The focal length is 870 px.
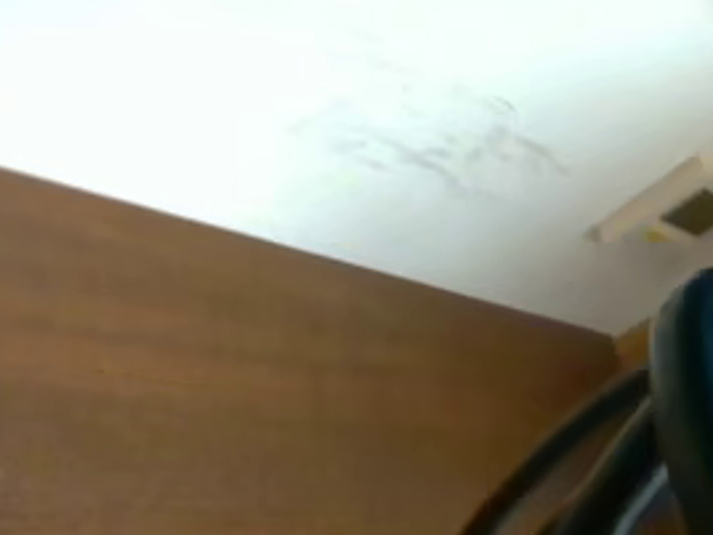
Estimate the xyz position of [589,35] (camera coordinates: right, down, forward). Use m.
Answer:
(0.158, -0.157, 0.580)

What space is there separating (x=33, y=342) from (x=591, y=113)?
0.411m

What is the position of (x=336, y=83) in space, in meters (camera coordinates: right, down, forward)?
(-0.010, -0.117, 0.582)

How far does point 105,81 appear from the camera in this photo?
0.548 metres

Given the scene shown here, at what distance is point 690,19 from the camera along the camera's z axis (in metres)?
0.584

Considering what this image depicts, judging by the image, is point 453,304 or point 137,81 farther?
point 453,304

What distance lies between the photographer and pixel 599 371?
0.955 meters

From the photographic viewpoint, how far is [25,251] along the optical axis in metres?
0.570

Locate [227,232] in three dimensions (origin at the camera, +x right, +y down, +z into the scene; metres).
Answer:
(-0.093, -0.025, 0.691)

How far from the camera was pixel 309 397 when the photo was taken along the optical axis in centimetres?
65.1

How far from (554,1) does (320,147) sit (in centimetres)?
18.9

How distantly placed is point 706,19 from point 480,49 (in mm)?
166

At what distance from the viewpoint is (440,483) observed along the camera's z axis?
27.01 inches

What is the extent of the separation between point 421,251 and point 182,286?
0.225 meters

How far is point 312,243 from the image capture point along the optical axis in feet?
2.388

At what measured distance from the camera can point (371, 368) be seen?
71.0 centimetres

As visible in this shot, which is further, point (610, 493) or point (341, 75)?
point (341, 75)

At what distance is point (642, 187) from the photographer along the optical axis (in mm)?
749

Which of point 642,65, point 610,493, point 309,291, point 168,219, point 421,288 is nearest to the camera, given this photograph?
point 610,493

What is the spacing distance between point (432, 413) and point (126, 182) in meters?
0.296

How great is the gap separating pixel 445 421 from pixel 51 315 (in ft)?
1.065

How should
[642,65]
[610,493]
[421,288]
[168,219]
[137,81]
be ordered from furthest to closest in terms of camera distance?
[421,288] > [168,219] > [642,65] > [137,81] > [610,493]
